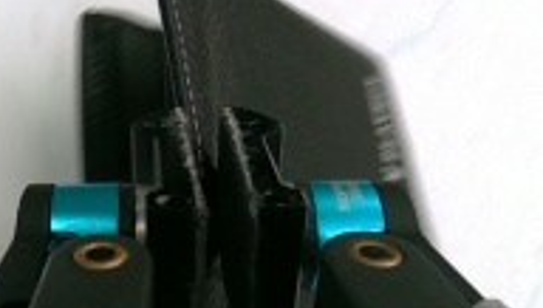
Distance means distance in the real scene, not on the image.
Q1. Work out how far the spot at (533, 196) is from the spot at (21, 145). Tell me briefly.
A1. Somewhere around 164 mm.

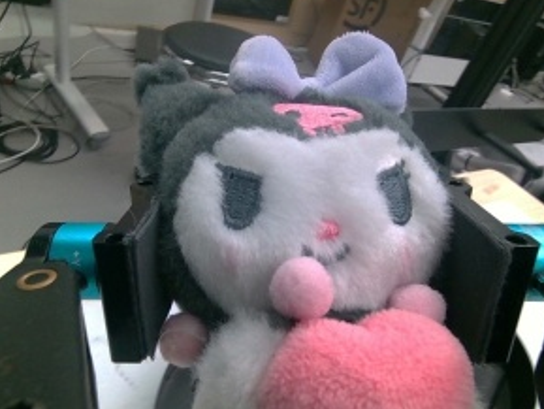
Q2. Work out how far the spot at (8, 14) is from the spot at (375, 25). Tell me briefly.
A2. Somewhere around 1930 mm.

